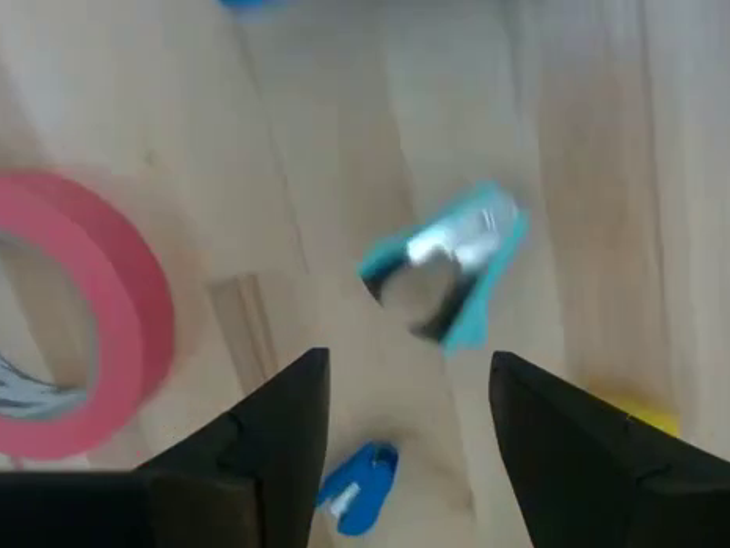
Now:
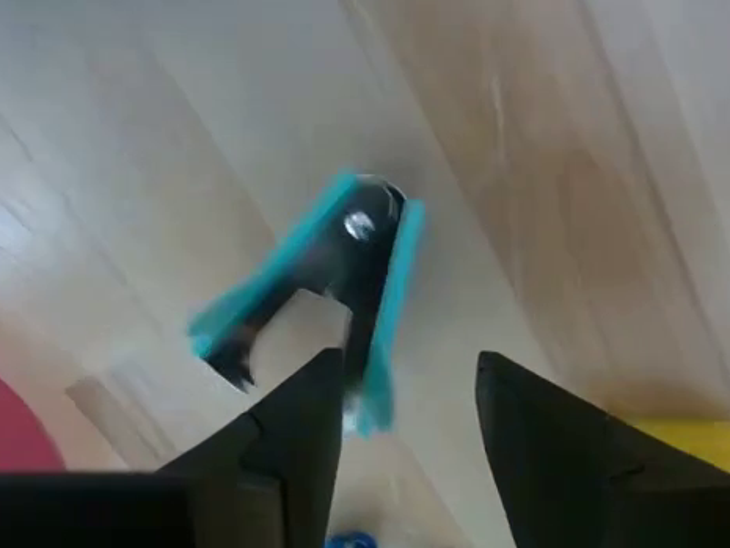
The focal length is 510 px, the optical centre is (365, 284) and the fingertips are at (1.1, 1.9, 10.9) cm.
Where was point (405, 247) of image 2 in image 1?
[514, 238]
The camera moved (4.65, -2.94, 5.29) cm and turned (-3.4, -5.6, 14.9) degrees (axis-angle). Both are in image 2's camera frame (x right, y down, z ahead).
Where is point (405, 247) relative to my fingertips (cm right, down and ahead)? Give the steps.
Same point in image 1: (514, 238)
Lens distortion: small
Without the rotation = (514, 238) rotated by (3.4, 5.6, -14.9) degrees = (549, 160)
Disparity in x = 549 - 405 = 144 px
Pixels from centre = 549 - 365 = 184 px
Depth = (focal length * move right - pixels from centre * move ahead) / disparity = (510 * 4.65 - 184 * 5.29) / 144 = (2371.5 - 973.36) / 144 = 1398.14 / 144 = 9.7 cm
Right of the camera = (x - centre x) * depth / focal length = (405 - 365) * 9.7 / 510 = 0.8 cm
Down from the camera = (y - centre y) * depth / focal length = (247 - 284) * 9.7 / 510 = -0.7 cm
Offset = (right, down, depth) - fingertips = (0.8, -0.7, 9.7) - (1.1, 1.9, 10.9) = (-0.3, -2.6, -1.2) cm
Would closing now pinch that exact spot? no
